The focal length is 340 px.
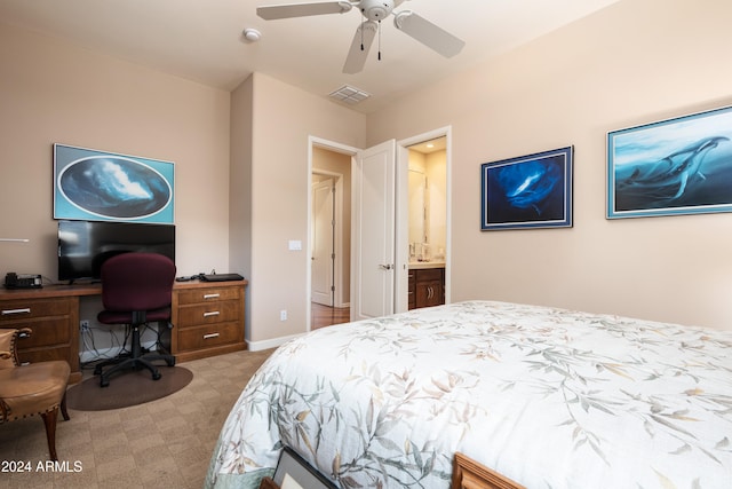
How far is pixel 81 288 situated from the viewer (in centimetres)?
280

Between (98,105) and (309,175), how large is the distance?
6.91ft

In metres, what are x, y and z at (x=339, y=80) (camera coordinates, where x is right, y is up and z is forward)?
(-0.30, 1.80, 3.73)

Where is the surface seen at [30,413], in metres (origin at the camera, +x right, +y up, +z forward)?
(-1.63, -0.82, 1.65)

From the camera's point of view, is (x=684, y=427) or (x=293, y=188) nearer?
(x=684, y=427)

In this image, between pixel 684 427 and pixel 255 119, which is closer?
pixel 684 427

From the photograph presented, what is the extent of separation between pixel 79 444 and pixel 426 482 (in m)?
2.14

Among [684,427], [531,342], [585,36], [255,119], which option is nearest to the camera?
[684,427]

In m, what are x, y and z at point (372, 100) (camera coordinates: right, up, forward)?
(0.08, 1.78, 4.16)

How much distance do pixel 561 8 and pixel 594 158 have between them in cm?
115

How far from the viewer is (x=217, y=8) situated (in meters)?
2.58

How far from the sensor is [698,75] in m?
2.12

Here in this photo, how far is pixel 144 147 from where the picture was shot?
3.48 metres

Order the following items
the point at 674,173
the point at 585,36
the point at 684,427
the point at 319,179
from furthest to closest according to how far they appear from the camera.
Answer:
the point at 319,179 > the point at 585,36 > the point at 674,173 > the point at 684,427

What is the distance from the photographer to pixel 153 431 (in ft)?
6.59

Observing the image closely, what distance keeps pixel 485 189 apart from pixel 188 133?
323cm

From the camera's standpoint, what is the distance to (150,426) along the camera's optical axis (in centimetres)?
206

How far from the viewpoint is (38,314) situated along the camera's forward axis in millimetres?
2551

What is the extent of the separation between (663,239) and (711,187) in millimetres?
385

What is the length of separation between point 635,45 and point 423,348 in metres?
2.71

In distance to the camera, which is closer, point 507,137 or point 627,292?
point 627,292

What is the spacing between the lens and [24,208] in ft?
9.52

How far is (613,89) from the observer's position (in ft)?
8.01
